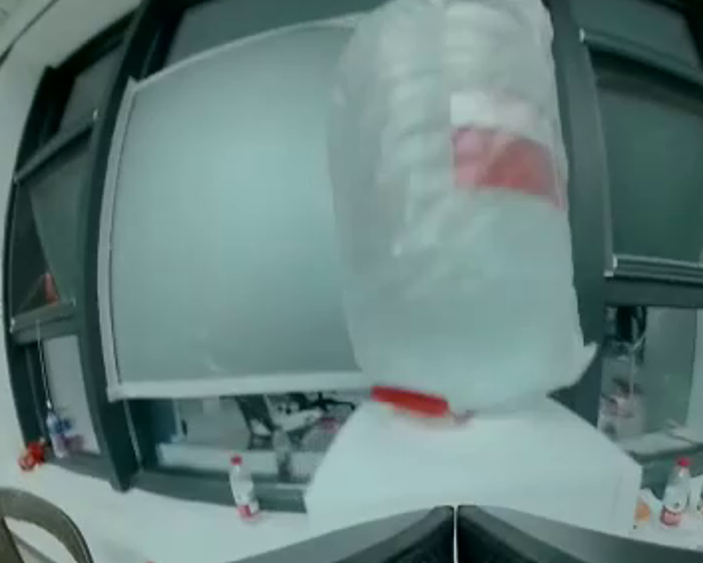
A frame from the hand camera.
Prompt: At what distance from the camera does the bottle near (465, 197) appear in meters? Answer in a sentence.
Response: The camera sees the bottle near (465, 197) at a depth of 0.236 m.

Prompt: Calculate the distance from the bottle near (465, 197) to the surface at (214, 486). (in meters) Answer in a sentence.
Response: The Euclidean distance from the bottle near (465, 197) to the surface at (214, 486) measures 1.200 m.

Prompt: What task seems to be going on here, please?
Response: Handling a large clear plastic container

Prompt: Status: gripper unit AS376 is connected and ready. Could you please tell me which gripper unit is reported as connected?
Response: AS376

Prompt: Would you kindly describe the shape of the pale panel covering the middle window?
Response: The panel is roughly rectangular, with edges that look slightly curved in this view.

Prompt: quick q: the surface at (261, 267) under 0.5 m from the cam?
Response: no

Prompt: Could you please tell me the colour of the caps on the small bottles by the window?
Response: Red

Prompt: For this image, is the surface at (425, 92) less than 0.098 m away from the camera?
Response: no

